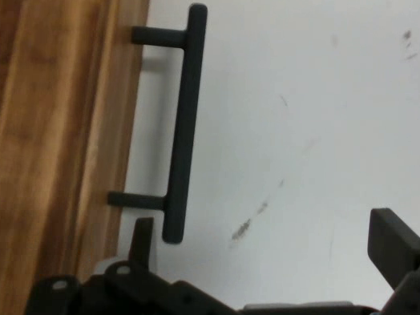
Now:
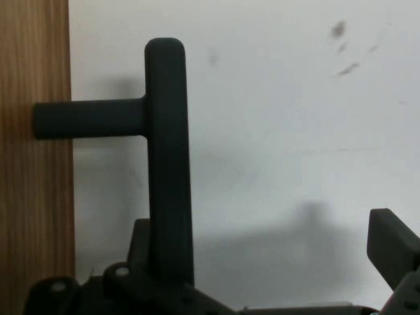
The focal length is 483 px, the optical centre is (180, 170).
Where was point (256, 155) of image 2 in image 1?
[362, 96]
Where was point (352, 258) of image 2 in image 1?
[411, 156]
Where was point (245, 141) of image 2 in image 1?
[356, 88]
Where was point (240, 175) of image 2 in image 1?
[351, 105]
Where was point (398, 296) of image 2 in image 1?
on the gripper
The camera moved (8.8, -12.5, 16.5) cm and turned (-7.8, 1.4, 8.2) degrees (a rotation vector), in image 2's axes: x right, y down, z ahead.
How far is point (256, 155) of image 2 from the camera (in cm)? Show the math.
Same point in image 1: (362, 96)
Lens distortion: small
Corrected for the turn = (362, 96) rotated by (7.8, -1.4, -8.2) degrees = (337, 3)
Disparity in y = 3 - 155 = -152 px
Pixels from centre = 3 - 170 = -167 px
Depth = (focal length * move down - pixels from centre * move ahead) / disparity = (483 * (-12.5) - (-167) * 16.5) / (-152) = (-6037.5 - (-2755.5)) / (-152) = -3282 / (-152) = 21.6 cm
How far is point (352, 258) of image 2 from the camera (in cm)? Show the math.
Same point in image 1: (411, 156)
Lens distortion: small
Corrected for the turn = (411, 156) rotated by (7.8, -1.4, -8.2) degrees = (392, 58)
Disparity in y = 58 - 258 = -200 px
Pixels from centre = 58 - 170 = -112 px
Depth = (focal length * move down - pixels from centre * move ahead) / disparity = (483 * (-12.5) - (-112) * 16.5) / (-200) = (-6037.5 - (-1848)) / (-200) = -4189.5 / (-200) = 20.9 cm
